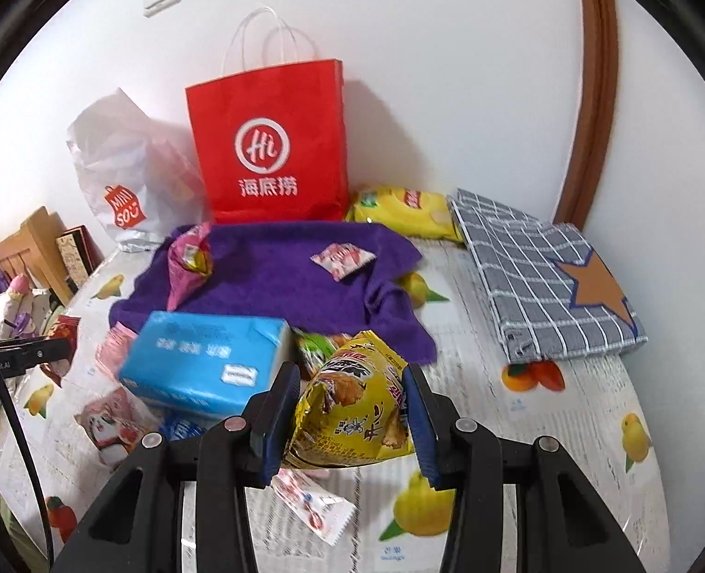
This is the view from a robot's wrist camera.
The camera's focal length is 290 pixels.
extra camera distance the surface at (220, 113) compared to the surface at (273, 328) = 9.4 centimetres
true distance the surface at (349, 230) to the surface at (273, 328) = 22.4 centimetres
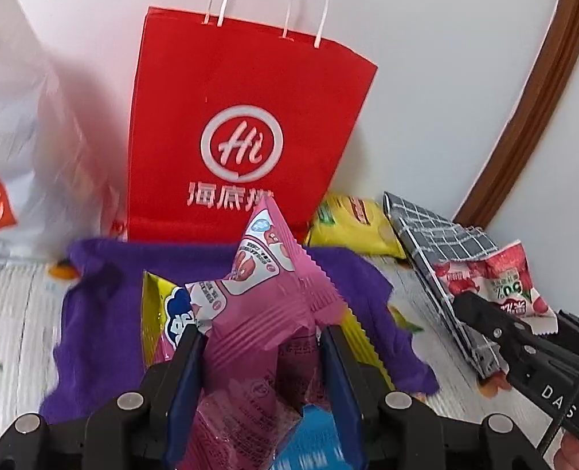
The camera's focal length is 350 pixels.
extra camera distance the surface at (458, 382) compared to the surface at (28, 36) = 17.7 centimetres
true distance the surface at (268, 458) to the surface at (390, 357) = 27.3 centimetres
